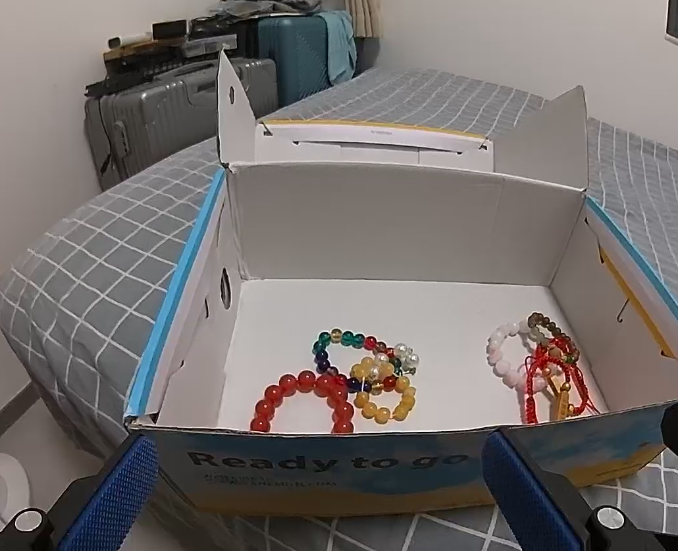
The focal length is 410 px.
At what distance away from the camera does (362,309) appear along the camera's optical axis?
0.363 metres

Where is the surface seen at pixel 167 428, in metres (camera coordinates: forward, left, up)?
(0.137, 0.066, -0.058)

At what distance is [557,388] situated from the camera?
283mm

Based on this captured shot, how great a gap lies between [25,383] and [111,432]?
2.694ft

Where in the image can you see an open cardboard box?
(388, 480)

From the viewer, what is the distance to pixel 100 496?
0.223 feet

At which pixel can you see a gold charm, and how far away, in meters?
(563,394), 0.276 meters

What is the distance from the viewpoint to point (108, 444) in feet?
1.042

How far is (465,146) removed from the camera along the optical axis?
56.0 cm

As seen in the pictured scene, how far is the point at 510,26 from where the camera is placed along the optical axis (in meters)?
1.050

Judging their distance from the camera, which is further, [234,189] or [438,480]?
[234,189]

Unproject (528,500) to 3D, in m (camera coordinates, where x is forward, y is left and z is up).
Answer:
(0.077, -0.046, -0.052)

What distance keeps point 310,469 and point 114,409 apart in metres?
0.229

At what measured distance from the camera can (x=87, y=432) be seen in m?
0.343

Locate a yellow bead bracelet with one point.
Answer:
[384, 398]

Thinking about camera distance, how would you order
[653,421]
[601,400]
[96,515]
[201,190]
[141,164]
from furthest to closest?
[141,164] > [201,190] > [601,400] > [653,421] > [96,515]

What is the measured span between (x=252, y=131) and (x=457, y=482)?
1.538 feet

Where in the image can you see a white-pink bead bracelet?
(496, 356)

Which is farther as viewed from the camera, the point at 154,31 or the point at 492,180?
the point at 154,31

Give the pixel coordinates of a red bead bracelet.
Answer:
[305, 401]

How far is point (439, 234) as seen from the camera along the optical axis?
36.6cm

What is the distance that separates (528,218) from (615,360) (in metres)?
0.154
